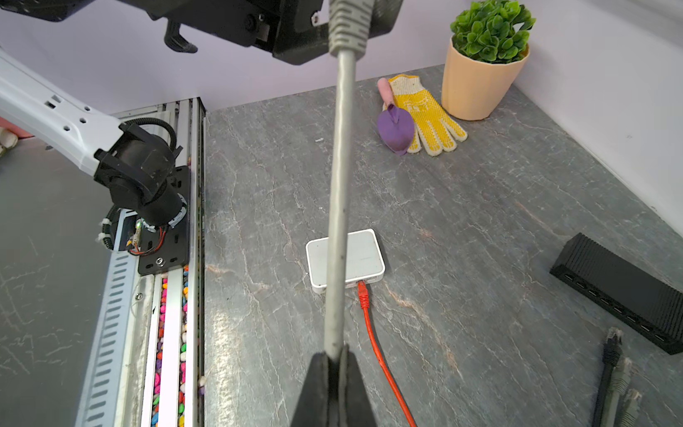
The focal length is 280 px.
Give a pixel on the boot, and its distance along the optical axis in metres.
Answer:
[347, 17], 0.089 metres

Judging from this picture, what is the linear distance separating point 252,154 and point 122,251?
26.4cm

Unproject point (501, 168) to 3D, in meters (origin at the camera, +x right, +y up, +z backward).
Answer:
(0.288, 0.077, -0.518)

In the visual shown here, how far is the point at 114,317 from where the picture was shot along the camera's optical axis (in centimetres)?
37.4

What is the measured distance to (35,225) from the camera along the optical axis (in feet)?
1.49

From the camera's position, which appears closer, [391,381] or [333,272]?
[333,272]

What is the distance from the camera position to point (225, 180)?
0.51 metres

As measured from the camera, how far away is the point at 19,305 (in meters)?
0.38

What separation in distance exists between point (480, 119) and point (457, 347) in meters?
0.43

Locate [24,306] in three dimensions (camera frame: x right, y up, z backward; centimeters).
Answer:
(-45.1, -12.4, -38.0)

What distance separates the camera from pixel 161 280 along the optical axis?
0.40 meters

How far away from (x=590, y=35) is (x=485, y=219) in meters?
0.38

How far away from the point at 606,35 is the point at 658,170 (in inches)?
9.10

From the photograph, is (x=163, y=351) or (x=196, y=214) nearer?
(x=163, y=351)

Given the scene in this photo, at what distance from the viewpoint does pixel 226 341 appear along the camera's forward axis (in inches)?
14.10

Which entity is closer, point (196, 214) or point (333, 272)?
point (333, 272)

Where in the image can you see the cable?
(339, 186)

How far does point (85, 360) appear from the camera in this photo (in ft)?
1.13

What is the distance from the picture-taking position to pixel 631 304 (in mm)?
358
